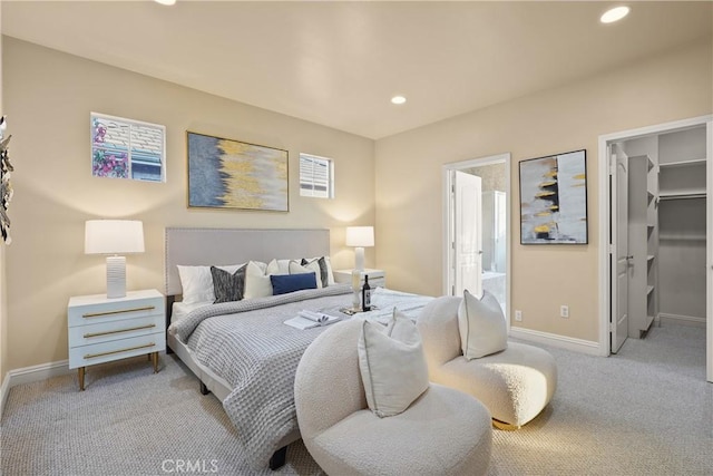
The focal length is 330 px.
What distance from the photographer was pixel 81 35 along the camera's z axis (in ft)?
8.39

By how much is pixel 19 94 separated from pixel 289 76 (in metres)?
2.15

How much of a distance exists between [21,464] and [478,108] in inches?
191

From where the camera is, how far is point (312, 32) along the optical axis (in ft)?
8.29

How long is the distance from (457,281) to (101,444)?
3.91 m

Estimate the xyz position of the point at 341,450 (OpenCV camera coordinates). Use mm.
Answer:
(-61, 864, 1330)

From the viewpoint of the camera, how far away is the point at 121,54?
9.20 ft

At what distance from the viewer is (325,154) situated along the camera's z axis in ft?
15.5

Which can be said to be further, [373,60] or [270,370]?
[373,60]

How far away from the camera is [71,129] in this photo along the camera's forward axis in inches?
111

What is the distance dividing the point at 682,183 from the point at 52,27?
22.1ft

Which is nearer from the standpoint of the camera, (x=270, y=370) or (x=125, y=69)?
(x=270, y=370)

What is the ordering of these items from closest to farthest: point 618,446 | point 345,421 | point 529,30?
point 345,421 < point 618,446 < point 529,30

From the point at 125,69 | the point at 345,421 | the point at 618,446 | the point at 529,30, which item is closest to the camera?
the point at 345,421

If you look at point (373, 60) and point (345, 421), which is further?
point (373, 60)

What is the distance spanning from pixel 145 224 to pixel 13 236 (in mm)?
898

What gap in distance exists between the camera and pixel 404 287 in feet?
16.2

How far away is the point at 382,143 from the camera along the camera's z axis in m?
5.25

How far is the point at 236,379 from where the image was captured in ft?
6.11

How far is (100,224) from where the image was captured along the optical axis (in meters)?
2.64

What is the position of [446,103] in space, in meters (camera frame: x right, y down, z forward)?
(1.06, -1.59, 3.86)

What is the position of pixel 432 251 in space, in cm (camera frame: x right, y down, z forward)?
(107, 19, 461)

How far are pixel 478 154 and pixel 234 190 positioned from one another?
9.76ft
